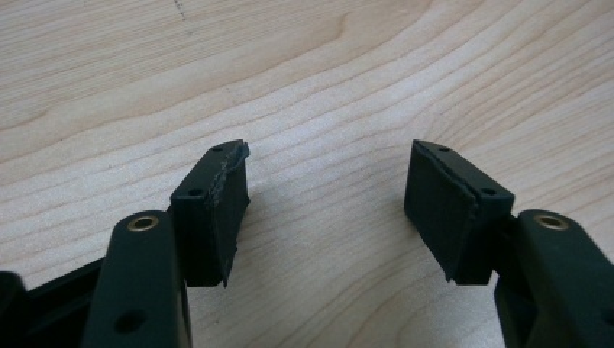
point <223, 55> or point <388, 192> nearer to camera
The closer one is point <388, 192>.
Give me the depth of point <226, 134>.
123 mm from the camera.
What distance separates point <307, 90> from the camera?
The depth is 134 mm.
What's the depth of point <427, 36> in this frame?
Around 149 mm.
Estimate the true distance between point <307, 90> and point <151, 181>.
They're about 71 mm apart.
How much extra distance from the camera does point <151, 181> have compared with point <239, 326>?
That's about 21 mm.
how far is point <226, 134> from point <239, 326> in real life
approx 69 mm
